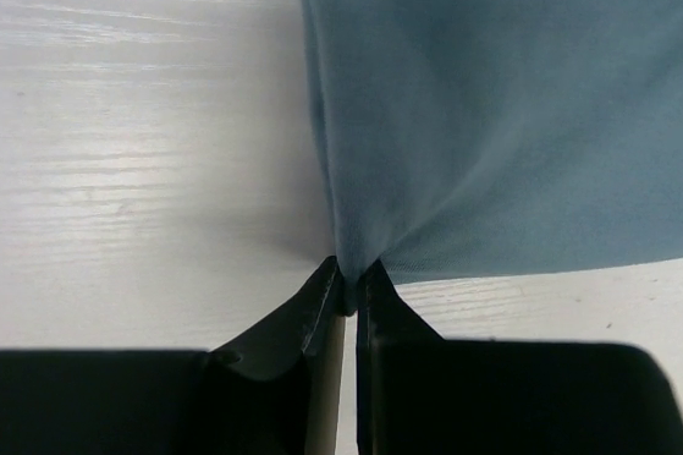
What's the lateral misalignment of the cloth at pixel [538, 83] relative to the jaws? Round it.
From here, 5cm to the right.
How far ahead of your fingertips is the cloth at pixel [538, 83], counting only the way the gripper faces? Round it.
The cloth at pixel [538, 83]: 4cm.
